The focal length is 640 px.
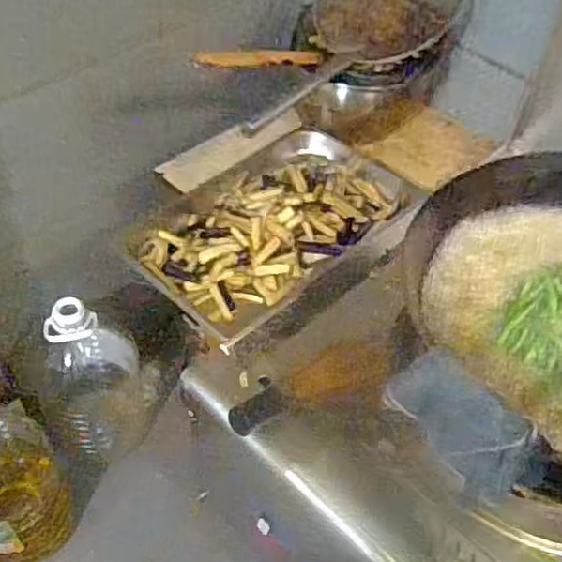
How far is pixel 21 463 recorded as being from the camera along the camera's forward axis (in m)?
1.462

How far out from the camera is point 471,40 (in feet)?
4.905

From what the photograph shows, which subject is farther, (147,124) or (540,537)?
(147,124)

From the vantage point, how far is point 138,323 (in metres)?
1.748

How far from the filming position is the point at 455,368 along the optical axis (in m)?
0.696

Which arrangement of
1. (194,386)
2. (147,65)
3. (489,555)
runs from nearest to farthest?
(489,555) → (194,386) → (147,65)

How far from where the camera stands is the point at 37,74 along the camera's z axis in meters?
1.372

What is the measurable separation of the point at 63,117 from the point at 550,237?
100.5 cm

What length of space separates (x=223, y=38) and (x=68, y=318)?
28.18 inches

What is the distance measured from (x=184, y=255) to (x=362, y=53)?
0.538 meters

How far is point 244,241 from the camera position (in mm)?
1160

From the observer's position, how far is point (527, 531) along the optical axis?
840 mm

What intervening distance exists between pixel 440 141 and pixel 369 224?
339 millimetres

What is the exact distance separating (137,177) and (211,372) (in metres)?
0.793

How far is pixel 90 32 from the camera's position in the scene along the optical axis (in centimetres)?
143.2

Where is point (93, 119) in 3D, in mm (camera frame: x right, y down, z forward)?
(-425, -337, 1506)

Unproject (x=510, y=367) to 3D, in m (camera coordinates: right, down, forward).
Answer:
(0.287, 0.119, 0.848)

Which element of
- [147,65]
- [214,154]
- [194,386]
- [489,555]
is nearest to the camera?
[489,555]

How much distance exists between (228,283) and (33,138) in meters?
0.594

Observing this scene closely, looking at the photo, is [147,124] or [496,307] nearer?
[496,307]

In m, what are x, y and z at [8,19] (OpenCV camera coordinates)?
(-0.512, -0.465, 1.285)

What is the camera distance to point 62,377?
146.8 cm

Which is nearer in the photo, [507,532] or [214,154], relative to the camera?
[507,532]
